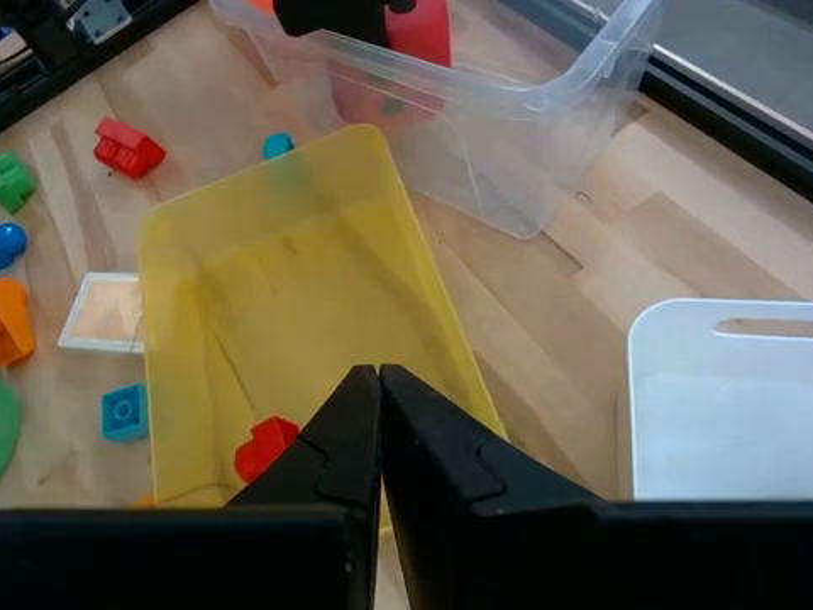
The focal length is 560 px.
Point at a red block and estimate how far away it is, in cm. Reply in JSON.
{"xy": [127, 151], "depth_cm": 50.8}
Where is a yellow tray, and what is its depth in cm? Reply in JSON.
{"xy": [293, 293], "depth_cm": 41.7}
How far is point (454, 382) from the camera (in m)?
0.352
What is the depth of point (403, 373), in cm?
10.1
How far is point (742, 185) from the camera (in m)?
0.357
